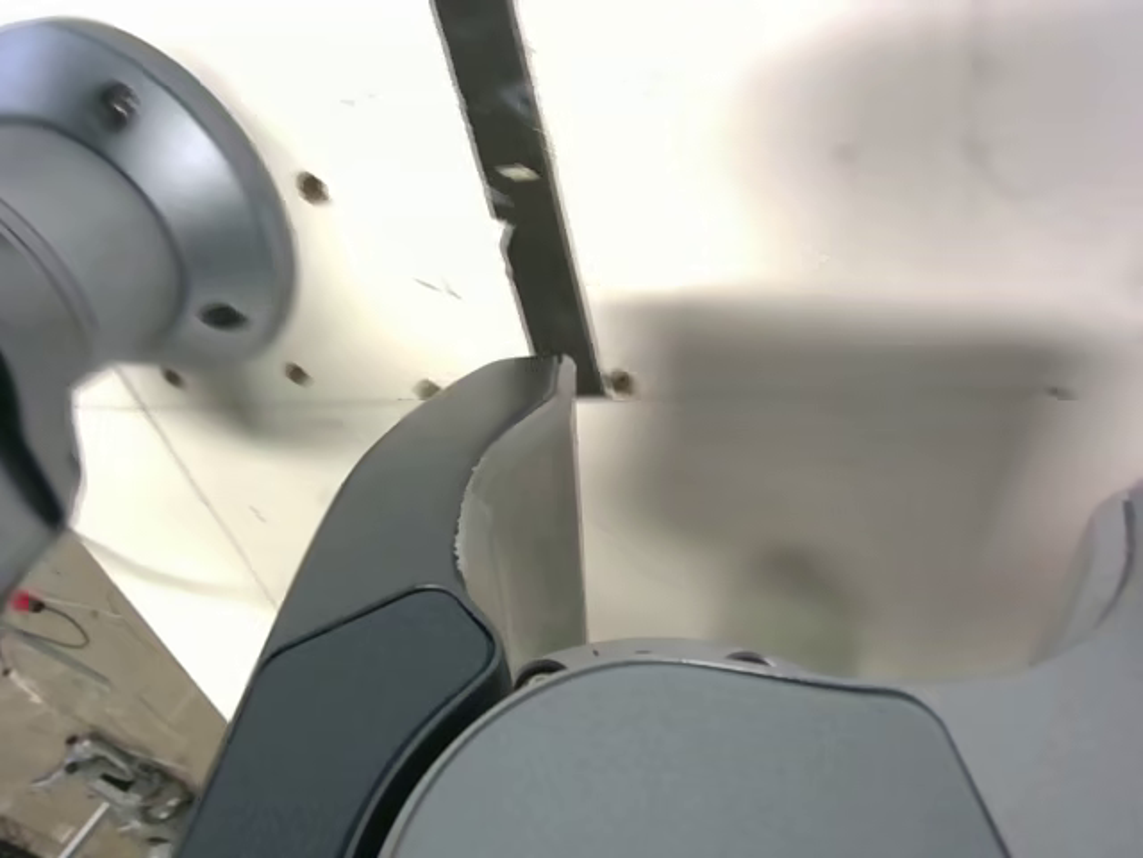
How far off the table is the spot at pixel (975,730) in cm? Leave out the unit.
13.3
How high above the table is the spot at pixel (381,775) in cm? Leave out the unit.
14.7
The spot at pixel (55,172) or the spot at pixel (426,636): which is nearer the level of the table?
spot at pixel (55,172)
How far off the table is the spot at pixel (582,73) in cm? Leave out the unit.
0.0
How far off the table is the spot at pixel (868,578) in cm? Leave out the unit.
0.0
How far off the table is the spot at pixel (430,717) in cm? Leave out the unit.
14.1
